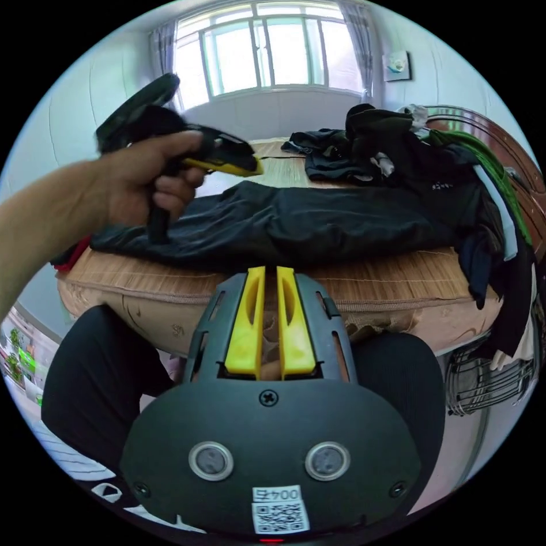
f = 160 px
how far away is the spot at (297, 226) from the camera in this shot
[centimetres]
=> 27.8 centimeters
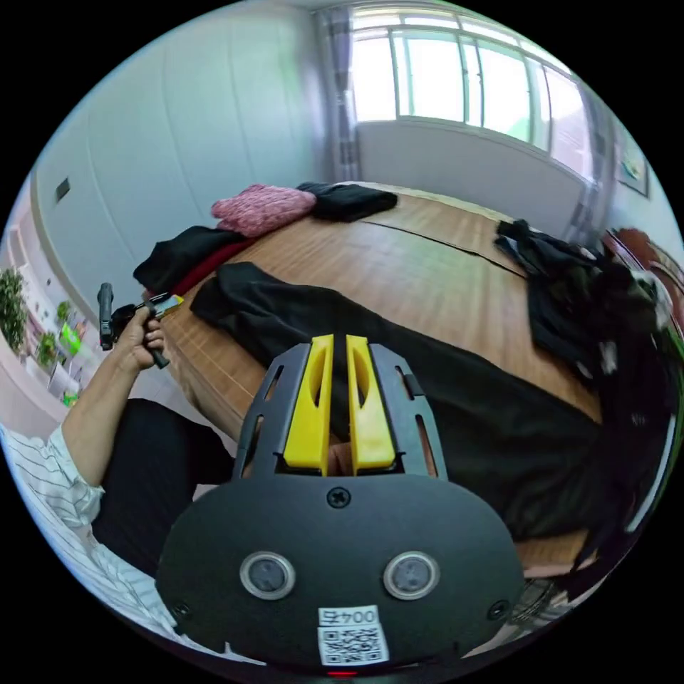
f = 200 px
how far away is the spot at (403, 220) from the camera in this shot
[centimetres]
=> 87.2 centimeters
